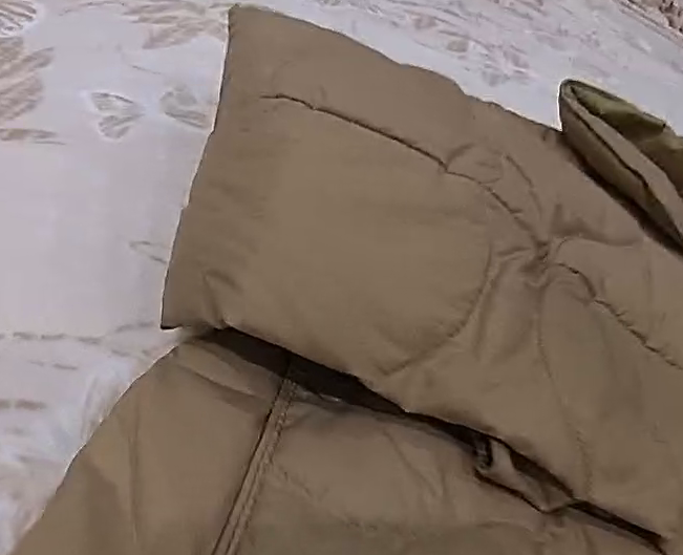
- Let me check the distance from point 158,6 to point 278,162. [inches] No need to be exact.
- 12 in
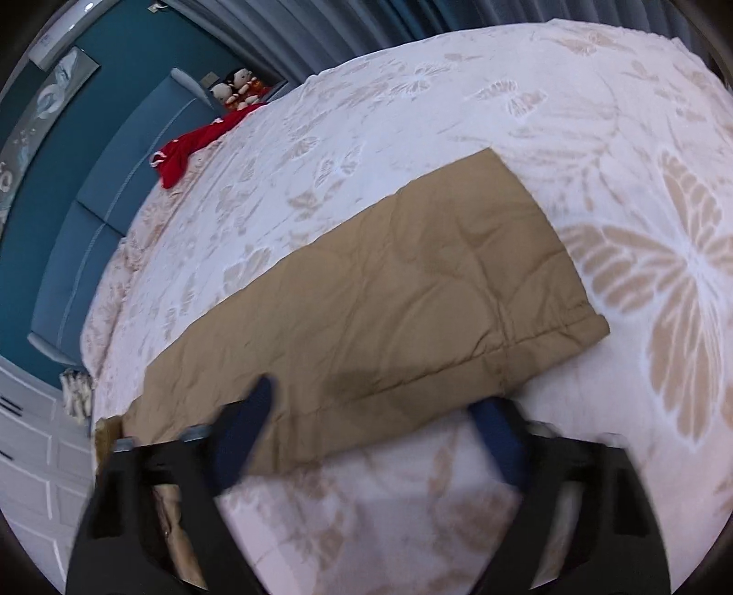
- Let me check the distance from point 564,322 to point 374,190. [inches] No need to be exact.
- 6 in
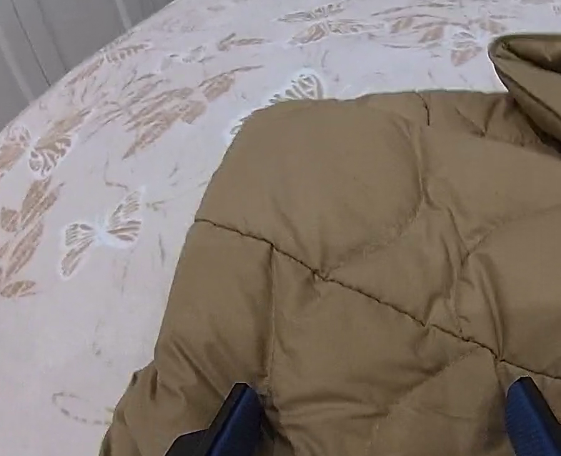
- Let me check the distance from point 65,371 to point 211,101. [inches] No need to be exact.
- 9 in
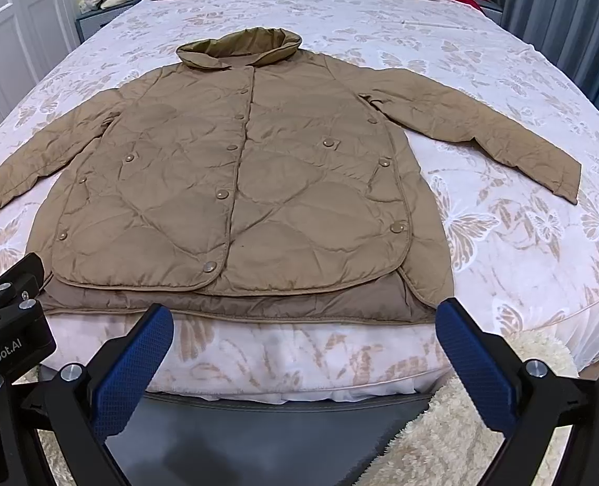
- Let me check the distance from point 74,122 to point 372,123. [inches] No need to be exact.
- 21 in
